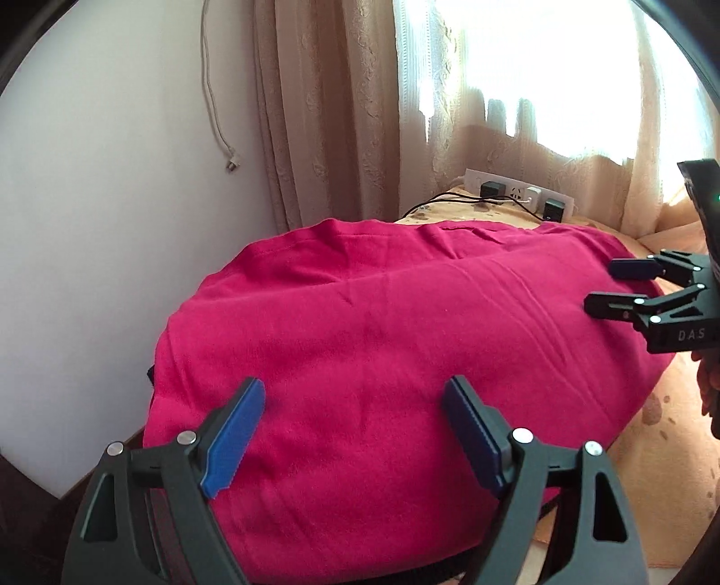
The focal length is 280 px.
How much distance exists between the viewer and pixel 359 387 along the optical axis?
112 mm

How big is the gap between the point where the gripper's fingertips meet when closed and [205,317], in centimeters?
8.7

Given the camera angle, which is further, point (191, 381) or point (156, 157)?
point (156, 157)

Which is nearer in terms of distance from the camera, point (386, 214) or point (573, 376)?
point (573, 376)

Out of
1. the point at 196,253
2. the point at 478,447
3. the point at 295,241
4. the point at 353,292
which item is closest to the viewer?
the point at 478,447

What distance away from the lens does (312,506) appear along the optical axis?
0.259 feet

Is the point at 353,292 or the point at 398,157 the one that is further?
the point at 398,157

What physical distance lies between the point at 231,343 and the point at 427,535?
0.387ft

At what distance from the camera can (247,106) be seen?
25.33 inches

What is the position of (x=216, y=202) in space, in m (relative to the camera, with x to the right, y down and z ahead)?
(-0.418, -0.318, 0.723)

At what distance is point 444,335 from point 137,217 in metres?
0.804

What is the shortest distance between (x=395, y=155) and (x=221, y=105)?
54.1 cm

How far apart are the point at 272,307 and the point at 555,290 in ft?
0.605

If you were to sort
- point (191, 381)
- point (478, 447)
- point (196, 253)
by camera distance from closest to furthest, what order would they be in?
point (478, 447) → point (191, 381) → point (196, 253)

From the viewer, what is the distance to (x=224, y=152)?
0.669 metres

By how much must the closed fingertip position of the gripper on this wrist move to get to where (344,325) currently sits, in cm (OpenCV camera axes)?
(-0.5, -2.6, 0.7)

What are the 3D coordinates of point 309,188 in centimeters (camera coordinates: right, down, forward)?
(-13.4, -35.3, 76.3)

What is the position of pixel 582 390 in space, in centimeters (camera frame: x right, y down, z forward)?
(11.8, 4.3, 10.1)

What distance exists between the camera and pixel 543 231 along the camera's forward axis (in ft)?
0.819

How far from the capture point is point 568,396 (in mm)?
101

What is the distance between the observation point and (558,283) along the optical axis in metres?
0.160

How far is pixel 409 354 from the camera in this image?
0.405 feet

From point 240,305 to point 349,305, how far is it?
0.062 m

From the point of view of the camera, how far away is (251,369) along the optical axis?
11.5cm

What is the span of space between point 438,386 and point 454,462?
3.4 cm

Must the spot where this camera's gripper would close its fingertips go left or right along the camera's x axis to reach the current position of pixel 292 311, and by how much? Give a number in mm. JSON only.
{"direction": "left", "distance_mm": 32}

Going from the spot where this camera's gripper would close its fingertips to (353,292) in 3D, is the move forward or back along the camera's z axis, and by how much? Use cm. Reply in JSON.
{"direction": "forward", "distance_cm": 3.0}
